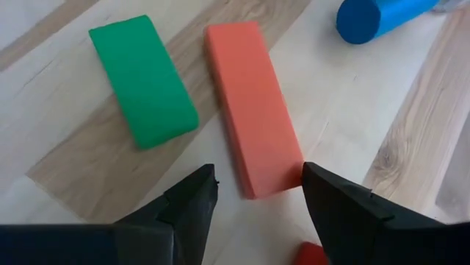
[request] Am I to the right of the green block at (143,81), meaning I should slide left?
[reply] Yes
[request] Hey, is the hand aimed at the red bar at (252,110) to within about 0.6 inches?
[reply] No
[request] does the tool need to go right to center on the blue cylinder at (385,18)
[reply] Yes
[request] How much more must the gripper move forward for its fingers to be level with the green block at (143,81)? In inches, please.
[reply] 0.5 inches
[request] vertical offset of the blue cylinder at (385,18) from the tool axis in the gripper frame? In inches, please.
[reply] Up: 2.7 inches
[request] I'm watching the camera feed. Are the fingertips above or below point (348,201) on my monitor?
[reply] Above
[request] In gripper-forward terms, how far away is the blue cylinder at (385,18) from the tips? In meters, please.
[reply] 0.052 meters
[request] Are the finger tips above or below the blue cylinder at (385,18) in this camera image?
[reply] Below
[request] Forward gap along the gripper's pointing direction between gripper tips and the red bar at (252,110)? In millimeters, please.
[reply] 14 millimeters
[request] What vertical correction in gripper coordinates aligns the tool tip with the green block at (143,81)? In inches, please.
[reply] Up: 1.6 inches
